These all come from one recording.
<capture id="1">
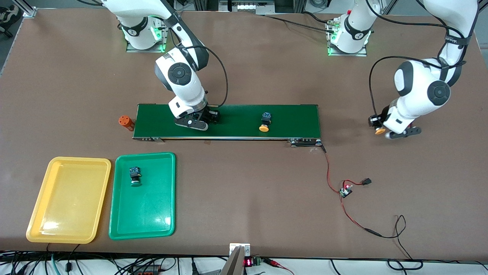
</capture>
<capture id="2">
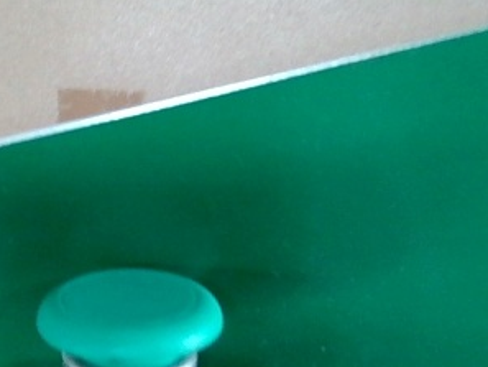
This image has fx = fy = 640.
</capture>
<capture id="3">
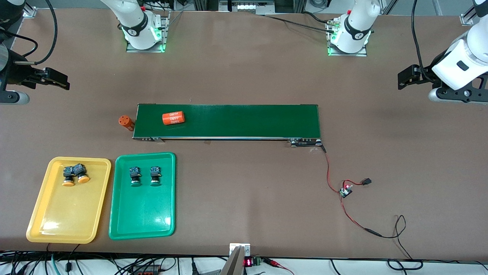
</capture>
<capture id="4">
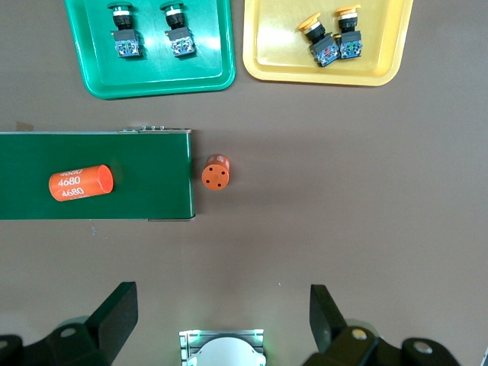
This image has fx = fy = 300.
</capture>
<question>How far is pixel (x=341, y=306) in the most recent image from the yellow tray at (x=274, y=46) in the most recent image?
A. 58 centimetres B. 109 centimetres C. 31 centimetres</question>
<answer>A</answer>
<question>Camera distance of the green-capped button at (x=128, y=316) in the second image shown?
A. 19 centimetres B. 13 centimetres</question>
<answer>B</answer>
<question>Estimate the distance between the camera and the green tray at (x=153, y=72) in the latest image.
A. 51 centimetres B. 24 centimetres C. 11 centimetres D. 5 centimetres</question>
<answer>A</answer>
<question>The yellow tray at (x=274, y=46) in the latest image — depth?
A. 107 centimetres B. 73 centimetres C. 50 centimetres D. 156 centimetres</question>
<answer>C</answer>
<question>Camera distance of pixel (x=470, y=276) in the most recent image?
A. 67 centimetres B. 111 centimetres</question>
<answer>A</answer>
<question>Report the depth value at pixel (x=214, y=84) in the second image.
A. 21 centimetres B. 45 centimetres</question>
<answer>A</answer>
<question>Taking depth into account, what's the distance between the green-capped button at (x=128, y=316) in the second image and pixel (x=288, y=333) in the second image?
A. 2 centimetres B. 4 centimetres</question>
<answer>B</answer>
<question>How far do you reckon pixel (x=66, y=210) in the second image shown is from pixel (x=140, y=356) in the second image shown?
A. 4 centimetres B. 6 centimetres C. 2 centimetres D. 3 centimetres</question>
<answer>A</answer>
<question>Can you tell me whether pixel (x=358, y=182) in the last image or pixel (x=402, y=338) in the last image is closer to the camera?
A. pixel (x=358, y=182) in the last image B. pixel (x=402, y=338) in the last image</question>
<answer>A</answer>
